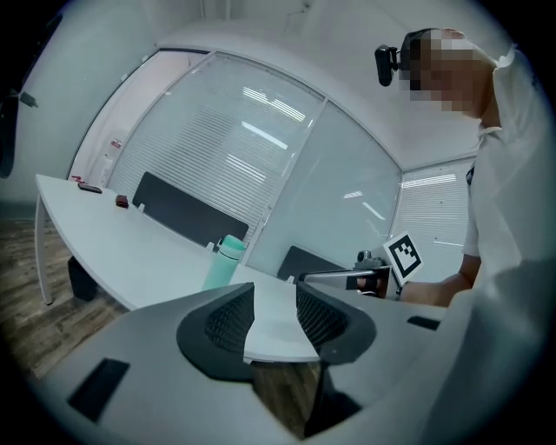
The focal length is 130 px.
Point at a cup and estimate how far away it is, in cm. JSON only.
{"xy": [223, 264], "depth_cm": 30.5}
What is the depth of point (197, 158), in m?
0.753
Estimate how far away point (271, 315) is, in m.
0.431
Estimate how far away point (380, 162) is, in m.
1.166
